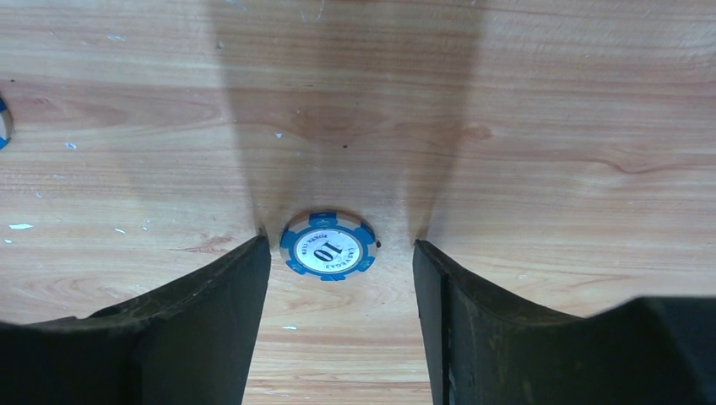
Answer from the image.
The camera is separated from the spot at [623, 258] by 15.8 cm.
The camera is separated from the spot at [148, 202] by 13.4 cm.
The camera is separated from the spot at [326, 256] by 15.1 cm.
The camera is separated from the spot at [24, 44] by 9.6 cm.
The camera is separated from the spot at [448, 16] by 9.3 cm.
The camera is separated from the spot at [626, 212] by 13.9 cm.
